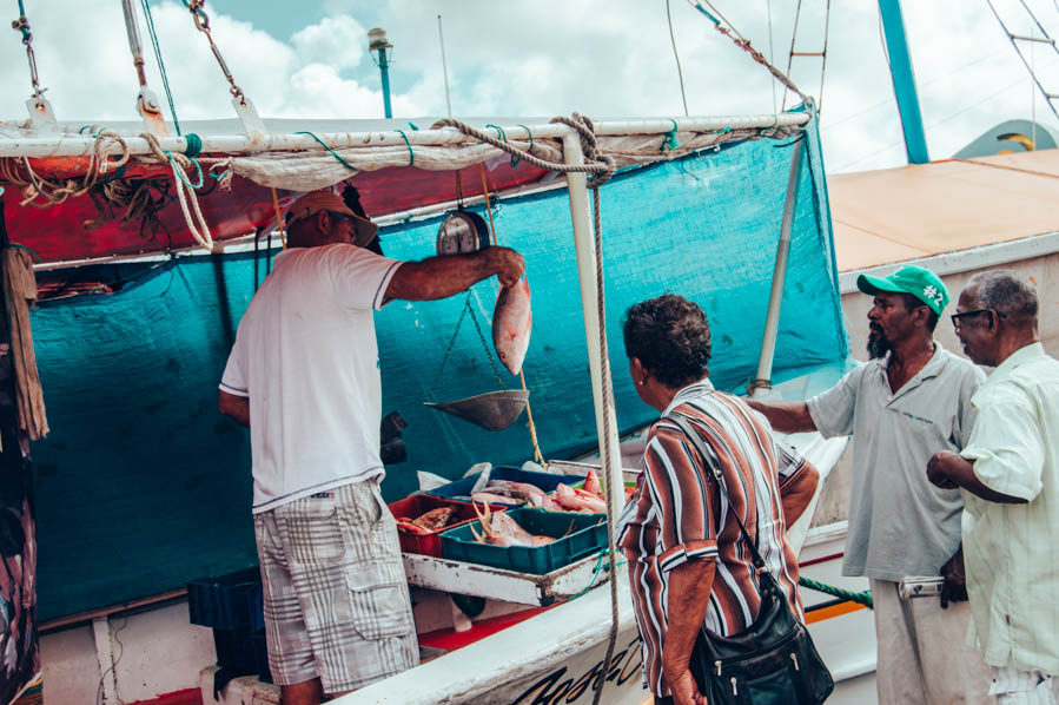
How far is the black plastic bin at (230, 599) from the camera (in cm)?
331.1
